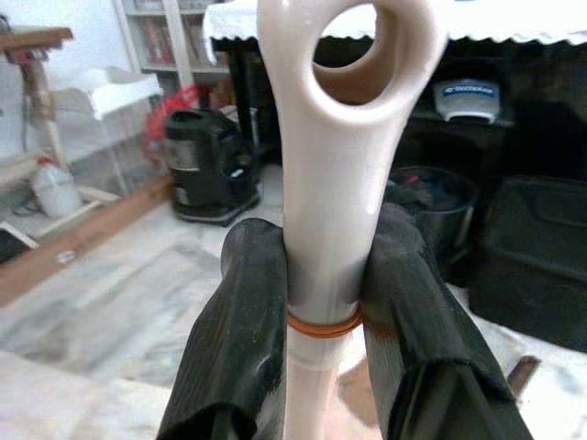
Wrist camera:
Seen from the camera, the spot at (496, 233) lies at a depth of 0.930 metres.
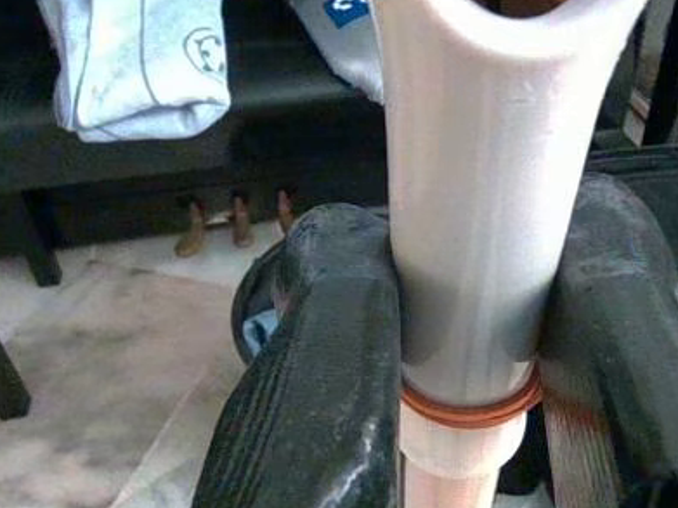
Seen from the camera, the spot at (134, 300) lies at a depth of 1.111 metres.
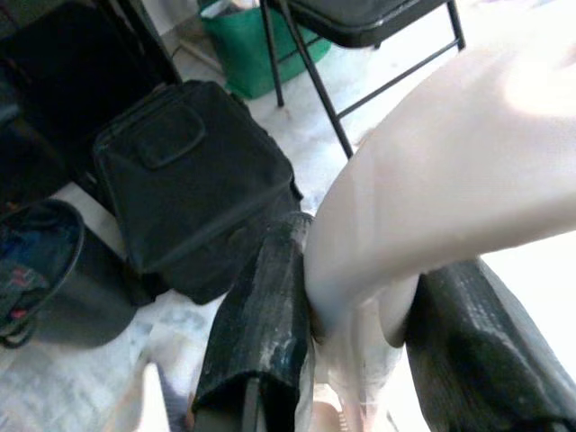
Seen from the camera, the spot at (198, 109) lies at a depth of 0.873 metres.
